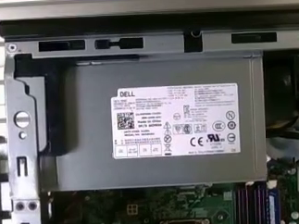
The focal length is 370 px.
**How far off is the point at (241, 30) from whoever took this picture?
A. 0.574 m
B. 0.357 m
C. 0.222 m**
C. 0.222 m

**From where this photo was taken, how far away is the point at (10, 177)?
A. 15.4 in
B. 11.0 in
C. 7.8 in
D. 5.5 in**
C. 7.8 in

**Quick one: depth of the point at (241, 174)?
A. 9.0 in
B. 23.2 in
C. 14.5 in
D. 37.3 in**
A. 9.0 in

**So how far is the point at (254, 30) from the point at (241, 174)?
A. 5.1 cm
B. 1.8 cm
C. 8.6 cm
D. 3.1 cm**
C. 8.6 cm

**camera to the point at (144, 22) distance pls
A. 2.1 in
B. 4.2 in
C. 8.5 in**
C. 8.5 in

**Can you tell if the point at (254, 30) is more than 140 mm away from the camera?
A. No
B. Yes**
B. Yes

